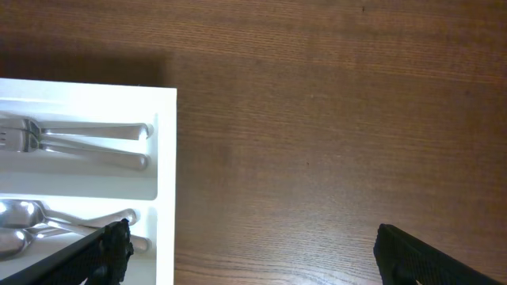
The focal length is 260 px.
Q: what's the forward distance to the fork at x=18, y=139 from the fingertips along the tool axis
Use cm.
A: about 19.7 cm
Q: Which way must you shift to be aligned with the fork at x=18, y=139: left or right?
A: left
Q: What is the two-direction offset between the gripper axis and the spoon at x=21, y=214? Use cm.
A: 27.1 cm to the left and 13.1 cm down
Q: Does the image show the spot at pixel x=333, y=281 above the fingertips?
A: no
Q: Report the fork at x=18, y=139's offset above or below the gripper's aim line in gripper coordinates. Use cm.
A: 5.0 cm down
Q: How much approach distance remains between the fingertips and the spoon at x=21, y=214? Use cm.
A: about 16.3 cm
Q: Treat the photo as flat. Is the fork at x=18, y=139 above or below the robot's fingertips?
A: above
